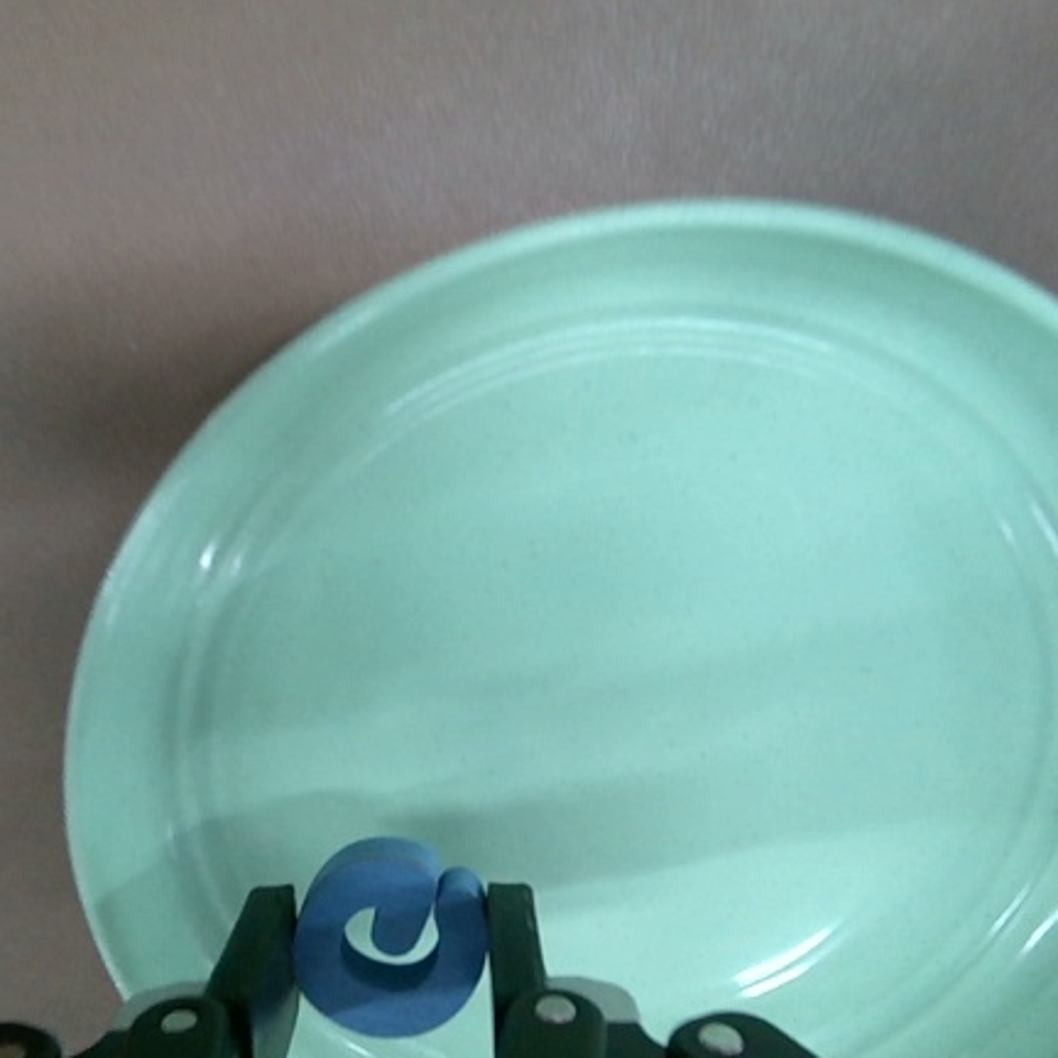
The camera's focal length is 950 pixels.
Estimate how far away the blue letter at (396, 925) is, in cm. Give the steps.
Physical size ~ 2.9 cm
Edge pixels: (361, 1031), (423, 845)
Apparent size = sqrt((423 - 361)**2 + (1031 - 845)**2) = 196 px
Depth = focal length * physical size / apparent size = 950 * 2.9 / 196 = 14.1 cm
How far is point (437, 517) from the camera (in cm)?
16.3
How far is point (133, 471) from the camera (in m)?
0.16
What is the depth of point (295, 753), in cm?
17.6
